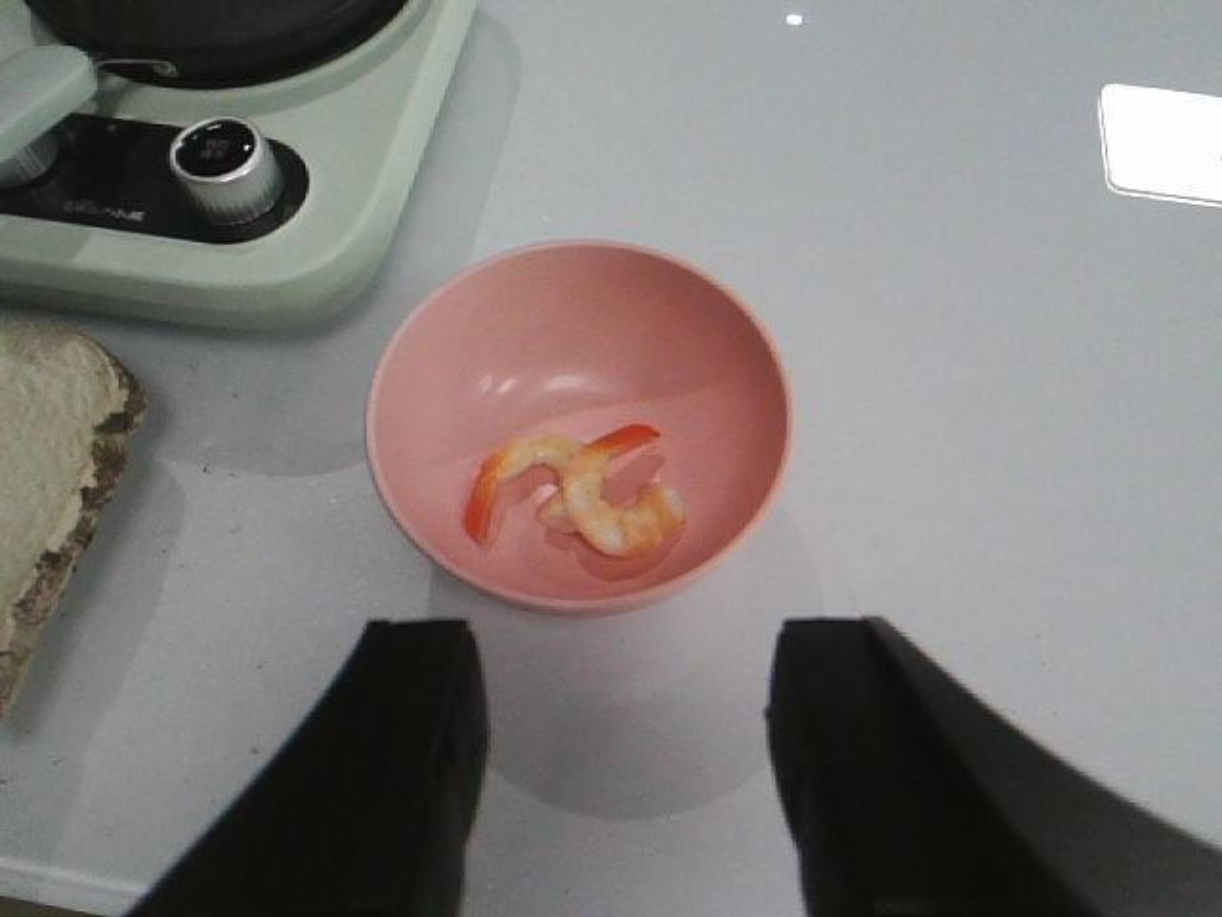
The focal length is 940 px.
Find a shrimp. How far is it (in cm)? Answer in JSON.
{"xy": [524, 453], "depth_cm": 33.7}
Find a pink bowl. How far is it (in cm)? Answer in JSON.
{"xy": [579, 339], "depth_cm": 34.3}
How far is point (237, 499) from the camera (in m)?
0.35
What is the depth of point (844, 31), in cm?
46.7
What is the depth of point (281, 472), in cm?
35.1
